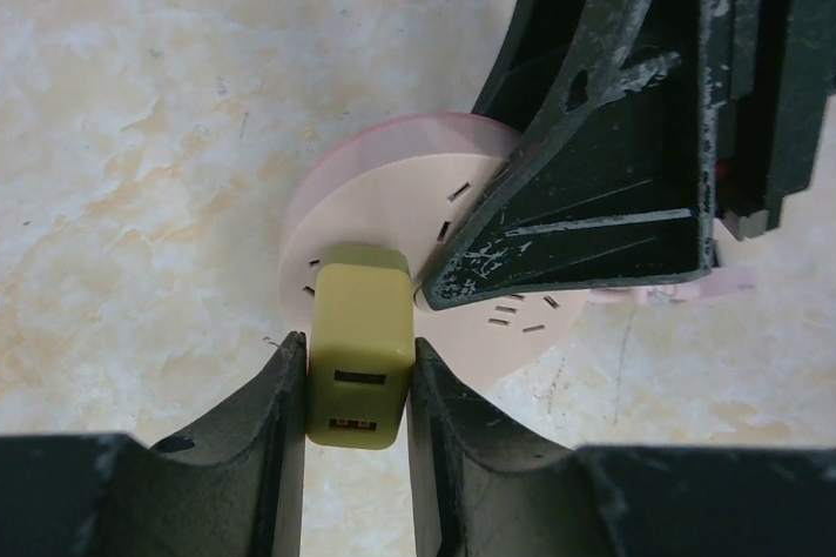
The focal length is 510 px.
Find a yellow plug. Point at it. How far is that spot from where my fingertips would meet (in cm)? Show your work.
Where the fingertips would meet: at (360, 348), depth ≈ 14.9 cm
Yellow plug: at (361, 361), depth ≈ 12.0 cm
Ahead = object depth - fingertip depth = 12.0 - 14.9 = -2.9 cm
Right of the fingertips ≈ 0.0 cm
Down from the fingertips ≈ -0.1 cm
Total distance = sqrt(ahead^2 + right^2 + down^2) = sqrt((-2.9)^2 + 0.0^2 + (-0.1)^2) = 2.9 cm
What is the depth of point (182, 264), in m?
0.267
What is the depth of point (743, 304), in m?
0.295
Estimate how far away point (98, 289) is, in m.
0.263
